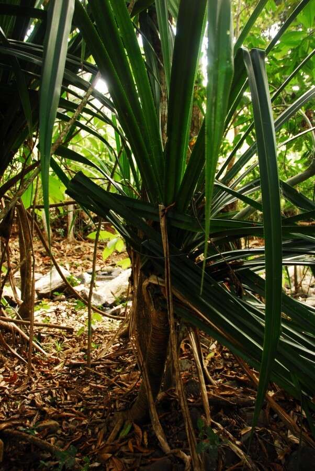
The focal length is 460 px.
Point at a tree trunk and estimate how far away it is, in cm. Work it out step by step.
Position in the image: (147, 338)
Edge pixels: (136, 255), (147, 418)
Apparent span = sqrt((147 - 136)^2 + (418 - 255)^2) = 163 px
True span: about 61.1 cm
Depth = focal length * true span / apparent span = 460 * 61.1 / 163 = 172.4 cm
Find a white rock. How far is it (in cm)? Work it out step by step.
Position in the image: (108, 289)
Edge pixels: (85, 298), (128, 282)
Apparent span = sqrt((128 - 85)^2 + (298 - 282)^2) = 46 px
True span: about 44.2 cm
Depth = focal length * true span / apparent span = 460 * 44.2 / 46 = 442.0 cm
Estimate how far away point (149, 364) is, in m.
1.738
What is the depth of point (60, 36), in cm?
103.0
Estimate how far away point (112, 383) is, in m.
2.266
